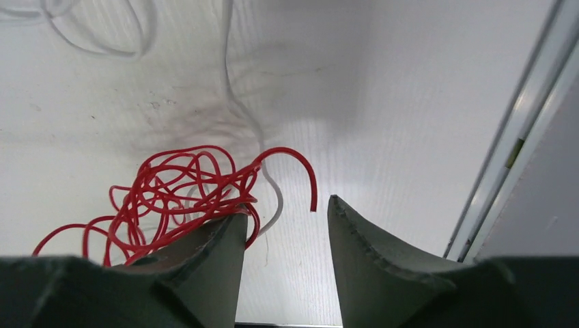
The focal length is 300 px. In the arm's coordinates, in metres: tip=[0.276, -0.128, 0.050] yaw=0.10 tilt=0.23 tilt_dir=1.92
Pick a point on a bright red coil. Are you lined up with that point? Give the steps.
Bright red coil: at (158, 196)
Going straight down, the gripper lands at: (291, 160)
Gap right in the picture ≈ -0.085 m
Gap up in the picture ≈ -0.026 m
Picture right, in the arm's axes = (cos(yaw), sin(yaw)) = (cos(0.10), sin(0.10)) = (0.995, 0.100)
Picture up, in the arm's axes = (-sin(yaw), cos(yaw)) = (-0.100, 0.995)
Move = gap right * picture right + gap up * picture up = -0.085 * (0.995, 0.100) + (-0.026) * (-0.100, 0.995) = (-0.082, -0.034) m
Goal = tip + move = (0.276, -0.128) + (-0.082, -0.034) = (0.194, -0.162) m
Distance to move = sqrt((-0.082)^2 + (-0.034)^2) = 0.089 m
Lined up (within 0.02 m)? 0.089 >= 0.02, so no
